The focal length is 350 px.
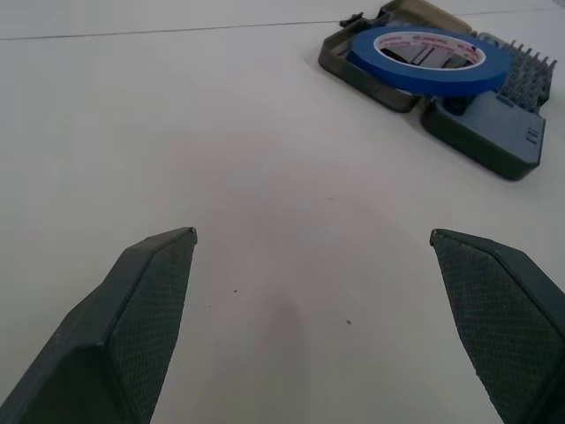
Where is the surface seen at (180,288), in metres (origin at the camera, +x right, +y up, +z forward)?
(-0.026, -0.019, 0.088)

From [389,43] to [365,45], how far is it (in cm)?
3.2

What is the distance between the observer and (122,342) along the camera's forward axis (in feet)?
0.192

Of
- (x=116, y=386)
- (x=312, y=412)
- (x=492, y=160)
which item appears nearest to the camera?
(x=116, y=386)

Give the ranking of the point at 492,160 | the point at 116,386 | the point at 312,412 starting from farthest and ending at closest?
1. the point at 492,160
2. the point at 312,412
3. the point at 116,386

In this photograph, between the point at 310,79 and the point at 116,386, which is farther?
the point at 310,79

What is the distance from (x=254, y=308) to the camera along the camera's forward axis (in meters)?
0.138

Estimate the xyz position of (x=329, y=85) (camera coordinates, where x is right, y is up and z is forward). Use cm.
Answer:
(3.6, 9.8, 26.5)

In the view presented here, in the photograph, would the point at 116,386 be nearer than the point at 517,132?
Yes

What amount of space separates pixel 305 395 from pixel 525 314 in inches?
3.25

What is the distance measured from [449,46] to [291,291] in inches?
10.07

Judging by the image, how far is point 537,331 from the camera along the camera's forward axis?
6.1 centimetres

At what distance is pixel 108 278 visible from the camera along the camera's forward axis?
67 mm

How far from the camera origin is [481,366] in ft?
0.250

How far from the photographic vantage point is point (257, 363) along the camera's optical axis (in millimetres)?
124

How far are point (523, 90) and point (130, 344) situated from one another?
356 millimetres

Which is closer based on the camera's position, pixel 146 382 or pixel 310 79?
pixel 146 382

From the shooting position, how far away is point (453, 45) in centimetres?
28.1

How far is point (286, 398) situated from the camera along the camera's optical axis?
0.119m

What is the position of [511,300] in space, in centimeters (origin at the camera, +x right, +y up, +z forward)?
(4.5, -1.7, 6.7)

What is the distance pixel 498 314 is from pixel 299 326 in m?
0.081

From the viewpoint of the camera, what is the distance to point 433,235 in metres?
0.102
